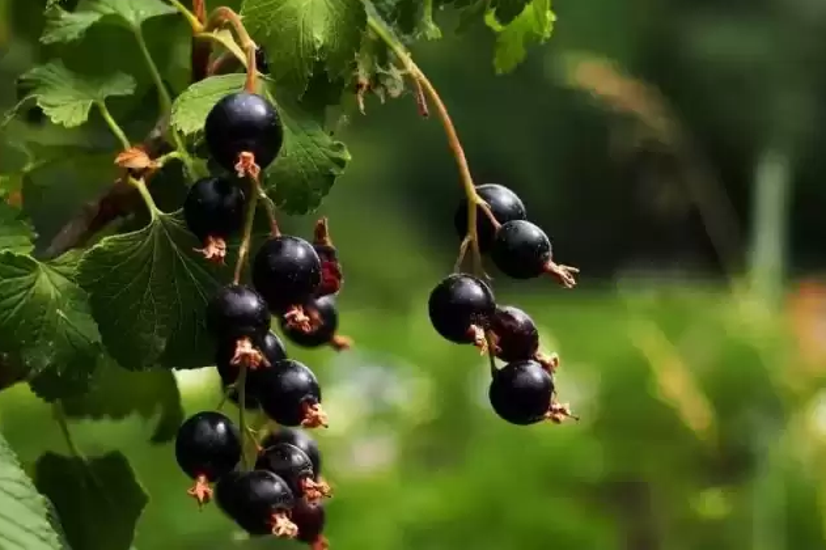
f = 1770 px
distance from the blackcurrant berry located at (207,451) to the glossy black fruit located at (244,130)? Use cm. -> around 4.7 cm
depth of the blackcurrant berry located at (207,451)
Use cm. -> around 25.3 cm
Work out how far the cluster of black berries located at (504,324) is from the dark purple berry located at (214,212). Use cm. -> around 4.9 cm
How far into the scene is the dark purple berry located at (214,212), counting from the camera? Use cm. -> around 24.8 cm
Can you tell how far the glossy black fruit located at (244,130) is from the camera? Use cm. -> around 24.1 cm
Judging from the image, how far is the berry stem located at (452,143) from the spot at pixel (111,468)? Use cm. -> around 8.6 cm
How far do you reckon the spot at pixel (259,307) is from the spot at pixel (297,131)? Use cm. -> around 2.9 cm
